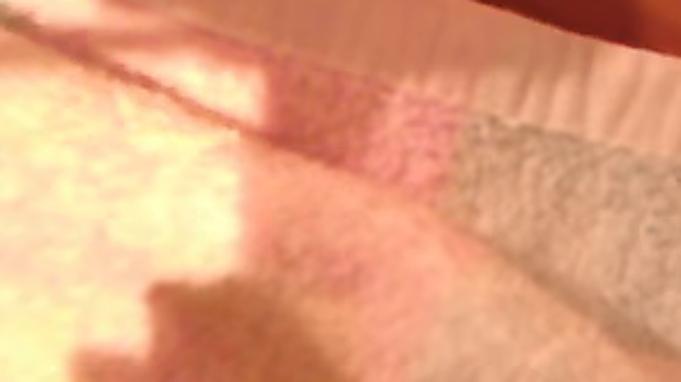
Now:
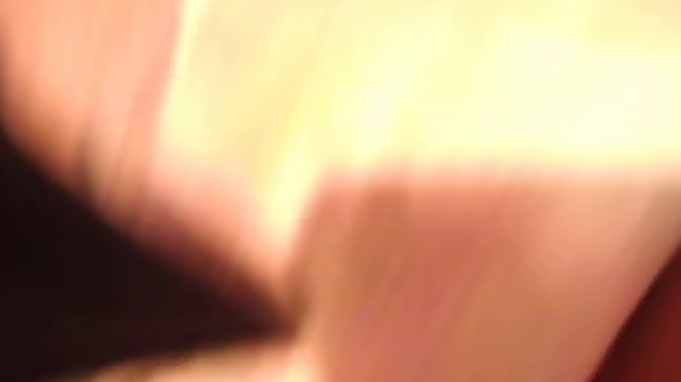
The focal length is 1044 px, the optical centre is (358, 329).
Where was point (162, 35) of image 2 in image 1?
out of view
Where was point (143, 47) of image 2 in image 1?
out of view
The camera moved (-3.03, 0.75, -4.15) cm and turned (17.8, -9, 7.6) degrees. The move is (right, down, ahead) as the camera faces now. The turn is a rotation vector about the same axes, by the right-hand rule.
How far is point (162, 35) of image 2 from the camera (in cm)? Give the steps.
Match in image 1: out of view, so can't triangulate
Depth by eye ≈ 24.9 cm
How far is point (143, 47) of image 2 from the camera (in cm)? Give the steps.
Match in image 1: out of view, so can't triangulate
Depth by eye ≈ 25.0 cm
